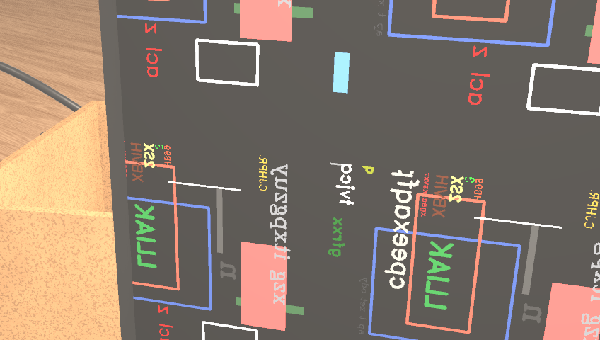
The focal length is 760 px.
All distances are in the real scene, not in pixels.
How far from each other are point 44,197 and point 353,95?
0.482 metres

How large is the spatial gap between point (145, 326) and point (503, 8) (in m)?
0.245

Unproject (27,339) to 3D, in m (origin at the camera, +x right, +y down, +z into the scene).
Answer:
(-0.217, 0.135, 0.607)

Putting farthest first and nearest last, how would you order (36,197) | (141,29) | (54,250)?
(36,197) > (54,250) > (141,29)

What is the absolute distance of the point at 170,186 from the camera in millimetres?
377

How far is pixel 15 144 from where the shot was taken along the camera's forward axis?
1225 millimetres

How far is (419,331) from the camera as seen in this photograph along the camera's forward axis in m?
0.371

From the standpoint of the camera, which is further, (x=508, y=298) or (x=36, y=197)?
(x=36, y=197)

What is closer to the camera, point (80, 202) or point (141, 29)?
point (141, 29)

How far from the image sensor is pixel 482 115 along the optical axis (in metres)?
0.328

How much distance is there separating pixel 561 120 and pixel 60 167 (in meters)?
0.564

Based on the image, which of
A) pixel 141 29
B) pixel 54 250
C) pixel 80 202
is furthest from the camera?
pixel 80 202

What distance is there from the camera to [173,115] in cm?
36.3

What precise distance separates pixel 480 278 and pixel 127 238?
0.178m

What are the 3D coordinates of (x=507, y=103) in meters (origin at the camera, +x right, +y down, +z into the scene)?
(0.088, -0.028, 0.324)

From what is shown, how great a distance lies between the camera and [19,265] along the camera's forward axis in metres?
0.583

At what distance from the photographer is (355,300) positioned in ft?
1.225

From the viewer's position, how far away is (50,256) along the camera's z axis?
1.892 feet

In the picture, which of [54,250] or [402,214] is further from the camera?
[54,250]

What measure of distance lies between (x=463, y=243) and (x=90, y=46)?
69.00 inches

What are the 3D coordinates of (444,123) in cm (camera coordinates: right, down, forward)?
(6.3, -2.0, 33.3)

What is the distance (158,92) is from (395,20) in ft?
0.384

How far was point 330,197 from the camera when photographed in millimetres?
358
